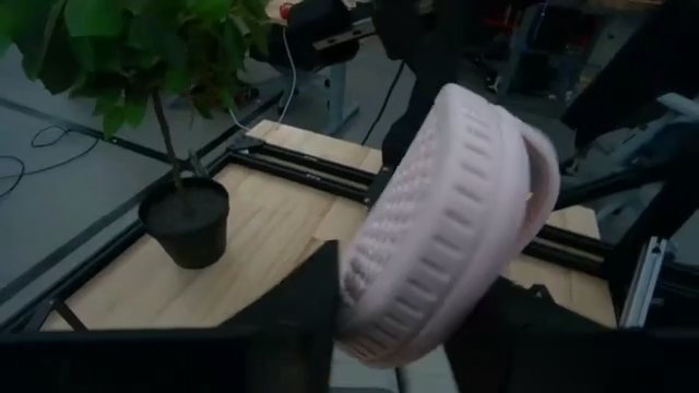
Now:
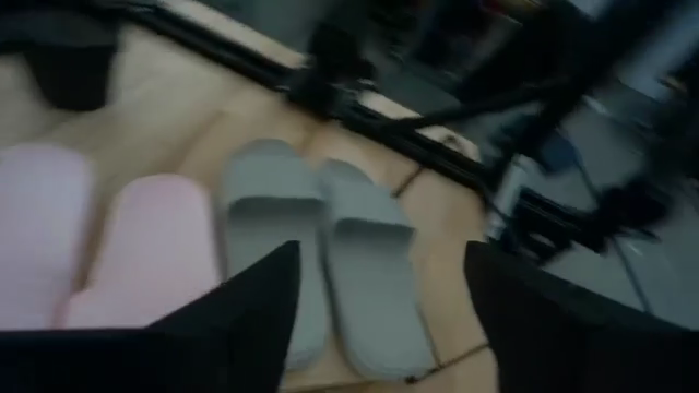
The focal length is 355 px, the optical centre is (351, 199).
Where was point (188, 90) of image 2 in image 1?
[284, 221]
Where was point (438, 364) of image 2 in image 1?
out of view
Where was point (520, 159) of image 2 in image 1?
[658, 245]
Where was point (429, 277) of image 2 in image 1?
out of view
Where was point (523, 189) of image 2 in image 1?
[672, 267]
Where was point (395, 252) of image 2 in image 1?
out of view
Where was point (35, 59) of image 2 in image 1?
[166, 242]
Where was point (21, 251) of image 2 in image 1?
out of view
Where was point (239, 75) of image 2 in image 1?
[328, 193]
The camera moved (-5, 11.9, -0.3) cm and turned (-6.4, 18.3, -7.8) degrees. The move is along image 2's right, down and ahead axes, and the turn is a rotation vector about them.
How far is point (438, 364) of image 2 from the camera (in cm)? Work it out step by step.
Same point in image 1: out of view, so can't triangulate
Estimated depth ~ 39.4 cm
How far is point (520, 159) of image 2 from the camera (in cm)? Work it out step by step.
Same point in image 1: (658, 245)
Lens distortion: small
Corrected for the turn = (658, 245) rotated by (6.4, -18.3, 7.8) degrees = (492, 227)
Shift in y = 227 - 159 = 68 px
Pixels from centre = 227 - 199 = 28 px
Depth = (focal length * move down - pixels from centre * move ahead) / shift = (355 * 11.9 - 28 * (-0.3)) / 68 = (4224.5 - (-8.4)) / 68 = 4232.9 / 68 = 62.2 cm
